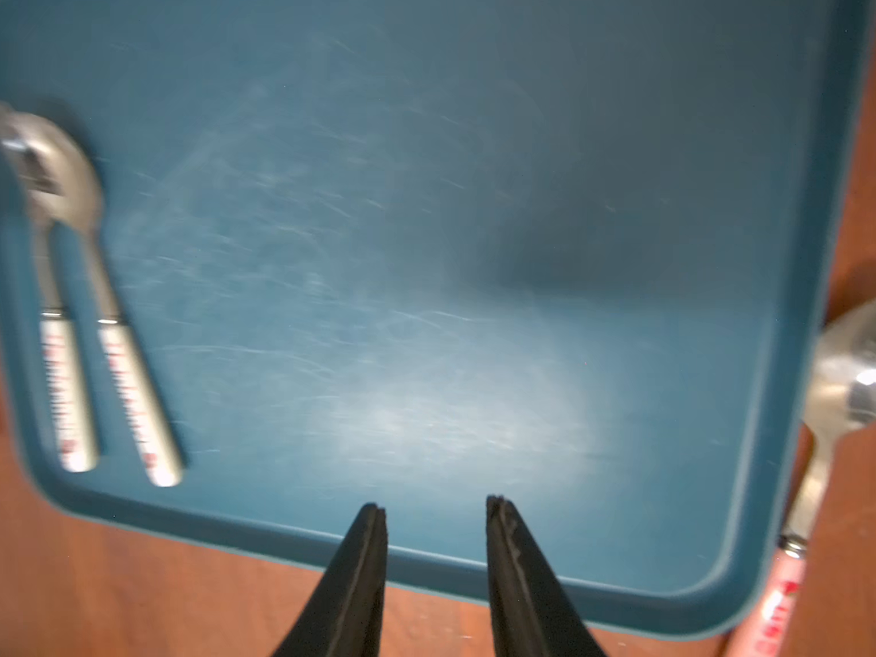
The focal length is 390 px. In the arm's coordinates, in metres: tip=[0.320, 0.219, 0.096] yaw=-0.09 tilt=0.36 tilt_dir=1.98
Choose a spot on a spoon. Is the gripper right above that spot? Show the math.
Spoon: pixel (59, 165)
Spot straight below the gripper: (475, 402)
Gap right in the image ≈ -0.201 m
Gap up in the image ≈ 0.098 m
Image right, in the arm's axes = (cos(yaw), sin(yaw)) = (cos(-0.09), sin(-0.09)) = (0.996, -0.090)
Image up, in the arm's axes = (-sin(yaw), cos(yaw)) = (0.090, 0.996)
Move = gap right * image right + gap up * image up = -0.201 * (0.996, -0.090) + 0.098 * (0.090, 0.996) = (-0.191, 0.116) m
Target = tip + move = (0.320, 0.219) + (-0.191, 0.116) = (0.129, 0.335) m
Length of the move = sqrt((-0.191)^2 + 0.116^2) = 0.223 m
Lined up (within 0.02 m)? 0.223 >= 0.02, so no
